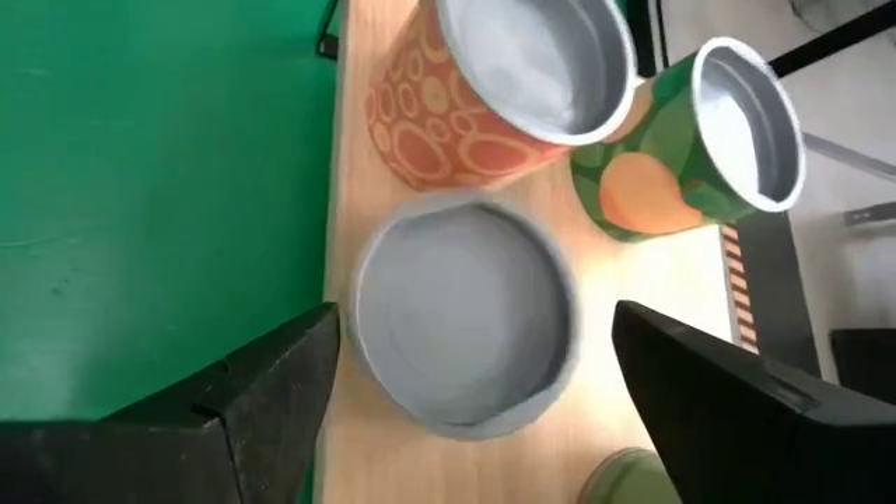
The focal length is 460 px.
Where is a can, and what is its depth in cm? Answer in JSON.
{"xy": [697, 165], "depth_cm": 14.6}
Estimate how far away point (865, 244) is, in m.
2.190
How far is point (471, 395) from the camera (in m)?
0.121
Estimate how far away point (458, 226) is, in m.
0.129
